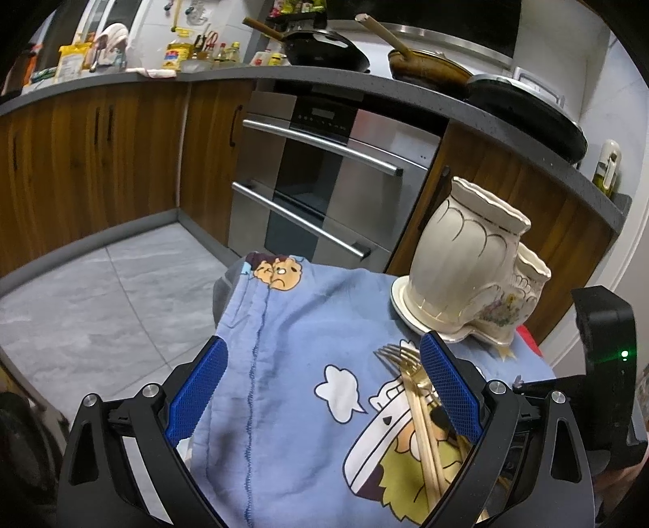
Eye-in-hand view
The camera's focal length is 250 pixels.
Query: Checking: how far is the oven @ (325, 183) from my camera right now? Measure in cm. Just the number.
Result: 60.9
Query: Checking: how far is the fork @ (402, 358) from my camera right now? Measure in cm. Just the number.
Result: 21.1
Query: Checking: how far is the point at (293, 436) from my camera right now? Measure in cm. Just the number.
Result: 12.9
Query: Checking: how far is the point at (466, 281) from my camera right now? Measure in cm. Just the number.
Result: 18.2
Query: Checking: how far is the point at (273, 417) from my camera right now? Measure in cm. Just the number.
Result: 13.7
Query: Checking: how far is the point at (223, 137) from my camera right now? Measure in cm. Just the number.
Result: 76.2
Query: From the camera's point of view, how much farther is the point at (268, 57) than the point at (378, 159)? Measure in cm. Just the number.
Result: 50.9
Query: Straight-line distance, the point at (466, 281) to the fork @ (402, 358)? Measure in cm. Just the number.
Result: 8.9
